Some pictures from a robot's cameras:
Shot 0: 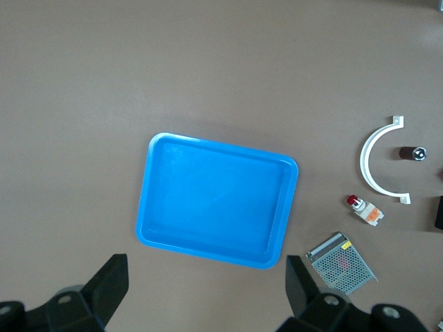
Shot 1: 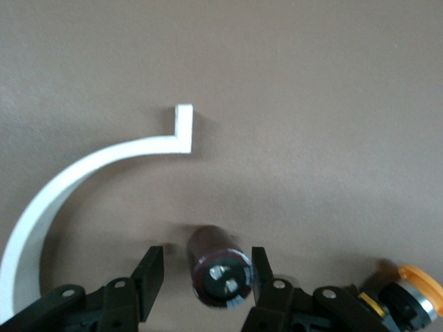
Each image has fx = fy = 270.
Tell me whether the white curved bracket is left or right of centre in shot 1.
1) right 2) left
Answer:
2
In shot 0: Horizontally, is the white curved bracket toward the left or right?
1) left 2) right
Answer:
2
